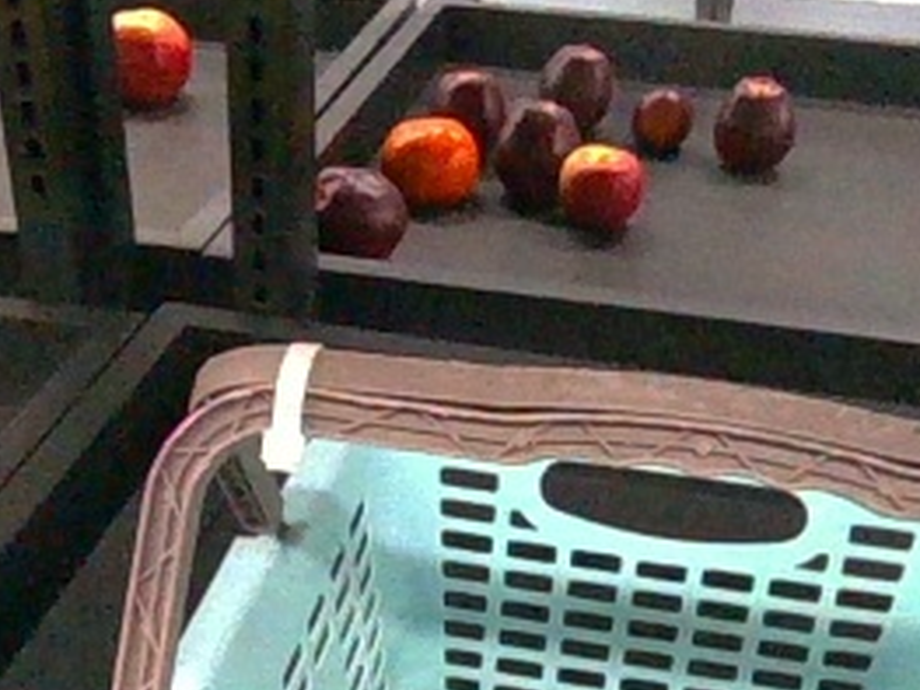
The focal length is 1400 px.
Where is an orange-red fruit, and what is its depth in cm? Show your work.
Pixel: (435, 166)
Edge pixels: (424, 116), (435, 207)
Size in the image = √((435 − 424)² + (207 − 116)²) = 92 px
Physical size ≈ 8.0 cm
Depth = focal length × physical size ÷ size in the image = 1400 × 8.0 ÷ 92 = 121.7 cm
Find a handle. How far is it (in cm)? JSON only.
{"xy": [907, 471], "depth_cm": 34.2}
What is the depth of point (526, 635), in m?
0.61
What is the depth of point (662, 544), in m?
0.57
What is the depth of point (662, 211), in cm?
126.7
